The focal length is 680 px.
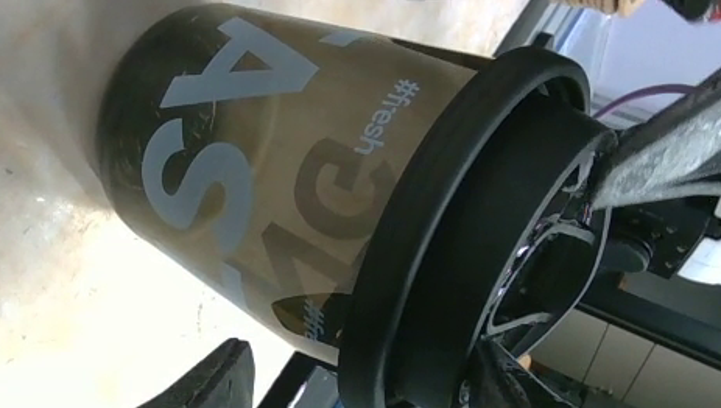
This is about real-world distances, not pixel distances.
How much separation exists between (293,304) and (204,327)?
0.122 metres

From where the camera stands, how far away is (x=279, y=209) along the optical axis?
0.134 m

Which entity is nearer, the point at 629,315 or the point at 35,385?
the point at 35,385

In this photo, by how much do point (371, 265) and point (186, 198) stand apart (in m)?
0.051

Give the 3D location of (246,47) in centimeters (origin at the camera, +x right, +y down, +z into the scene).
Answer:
(-2.5, -3.4, 15.3)

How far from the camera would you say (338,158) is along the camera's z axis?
12.9cm

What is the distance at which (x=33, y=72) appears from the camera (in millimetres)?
147

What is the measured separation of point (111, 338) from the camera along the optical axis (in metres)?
0.202

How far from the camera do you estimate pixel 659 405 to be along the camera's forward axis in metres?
4.066

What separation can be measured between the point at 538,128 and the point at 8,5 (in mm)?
107

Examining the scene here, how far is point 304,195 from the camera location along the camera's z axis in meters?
0.131

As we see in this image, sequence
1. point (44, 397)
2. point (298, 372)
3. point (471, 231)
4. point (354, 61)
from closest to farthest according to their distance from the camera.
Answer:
point (471, 231)
point (354, 61)
point (44, 397)
point (298, 372)

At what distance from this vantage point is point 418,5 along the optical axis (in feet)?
1.003

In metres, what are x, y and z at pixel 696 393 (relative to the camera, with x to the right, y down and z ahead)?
(1.962, 1.103, 3.834)

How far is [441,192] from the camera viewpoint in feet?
0.380

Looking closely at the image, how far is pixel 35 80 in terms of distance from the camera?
0.148 meters

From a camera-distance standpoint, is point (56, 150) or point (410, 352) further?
point (56, 150)

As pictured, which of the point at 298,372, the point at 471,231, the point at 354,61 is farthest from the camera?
the point at 298,372

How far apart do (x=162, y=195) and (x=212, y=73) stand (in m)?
0.029

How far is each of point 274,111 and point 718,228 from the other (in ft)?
1.094

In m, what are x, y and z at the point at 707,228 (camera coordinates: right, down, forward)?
(0.199, 0.014, 0.386)

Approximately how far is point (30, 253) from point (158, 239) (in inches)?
1.26

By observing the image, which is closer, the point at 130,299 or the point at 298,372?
the point at 130,299
